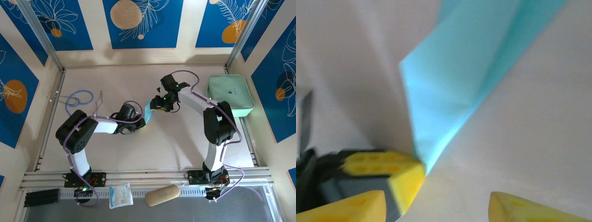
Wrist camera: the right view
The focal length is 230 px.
depth reading for the paper plane at 465,78: 15.6 cm
the paper plane at 465,78 side relative to gripper (left/right): right
Tool tip up/down in camera frame to the paper plane at 465,78: up
